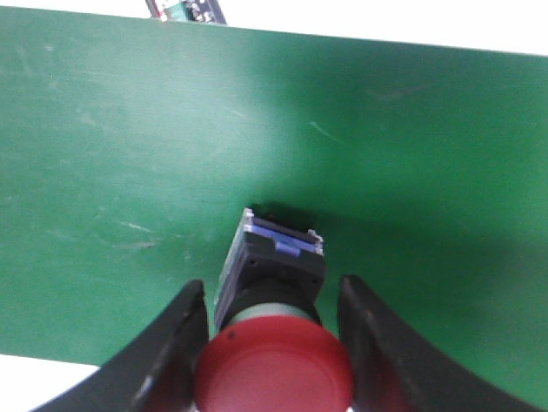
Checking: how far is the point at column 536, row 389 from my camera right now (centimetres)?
19.0 centimetres

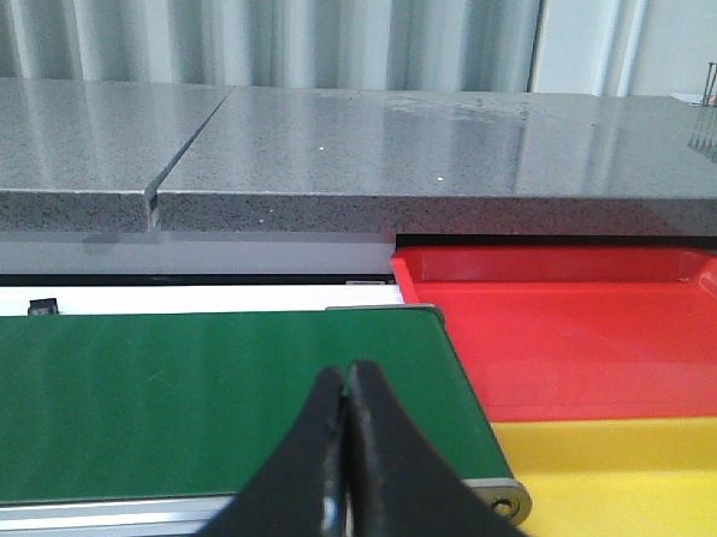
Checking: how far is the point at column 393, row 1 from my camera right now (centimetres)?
103.6 centimetres

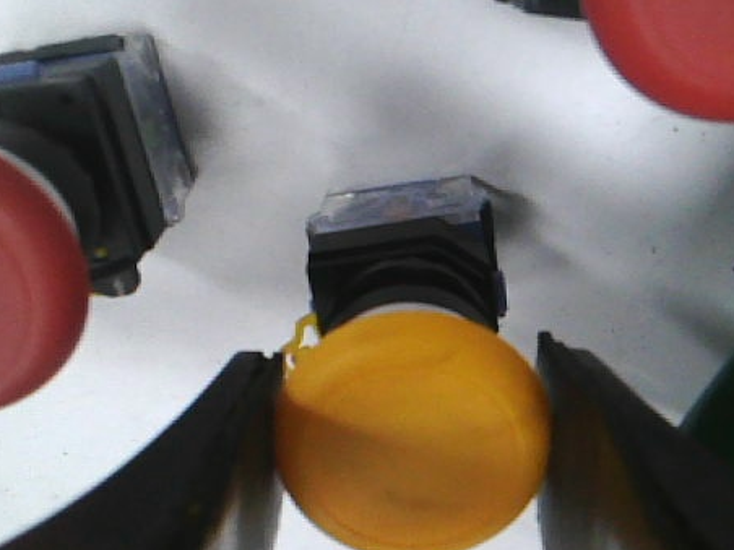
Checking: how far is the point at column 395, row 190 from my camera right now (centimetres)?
16.9 centimetres

